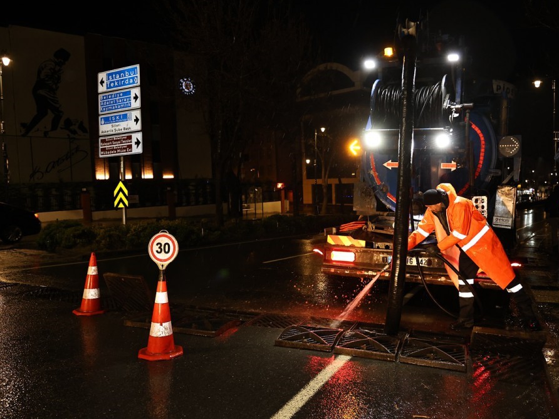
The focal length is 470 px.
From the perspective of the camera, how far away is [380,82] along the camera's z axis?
7071mm

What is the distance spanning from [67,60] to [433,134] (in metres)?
31.7

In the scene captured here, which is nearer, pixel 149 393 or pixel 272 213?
pixel 149 393

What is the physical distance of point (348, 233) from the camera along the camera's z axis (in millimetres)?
7356

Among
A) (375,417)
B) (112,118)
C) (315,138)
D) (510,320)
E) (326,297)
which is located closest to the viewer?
(375,417)

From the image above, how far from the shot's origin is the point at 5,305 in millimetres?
7376

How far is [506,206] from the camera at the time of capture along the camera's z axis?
267 inches

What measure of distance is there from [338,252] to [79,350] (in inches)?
144

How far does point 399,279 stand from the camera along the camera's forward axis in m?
5.18

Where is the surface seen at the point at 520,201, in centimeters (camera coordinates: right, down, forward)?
(2225, -75, 4295)

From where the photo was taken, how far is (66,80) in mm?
32093

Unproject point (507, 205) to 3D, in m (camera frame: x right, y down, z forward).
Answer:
(3.31, -0.06, 6.77)

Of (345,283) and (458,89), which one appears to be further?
(345,283)

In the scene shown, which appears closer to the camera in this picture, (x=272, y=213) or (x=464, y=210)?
(x=464, y=210)

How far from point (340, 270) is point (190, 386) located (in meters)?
3.27

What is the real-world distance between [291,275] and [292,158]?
44.8ft

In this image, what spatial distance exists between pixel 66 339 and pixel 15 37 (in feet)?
98.9

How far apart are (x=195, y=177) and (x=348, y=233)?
104 ft

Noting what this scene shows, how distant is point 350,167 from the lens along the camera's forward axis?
42149 mm

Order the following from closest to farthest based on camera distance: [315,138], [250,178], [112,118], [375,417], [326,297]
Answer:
[375,417] → [326,297] → [112,118] → [315,138] → [250,178]

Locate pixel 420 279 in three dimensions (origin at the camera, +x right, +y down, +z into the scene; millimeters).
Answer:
(1949, 963, 6505)

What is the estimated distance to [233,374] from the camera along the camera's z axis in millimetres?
4580

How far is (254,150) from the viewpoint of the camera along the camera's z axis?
49281 mm
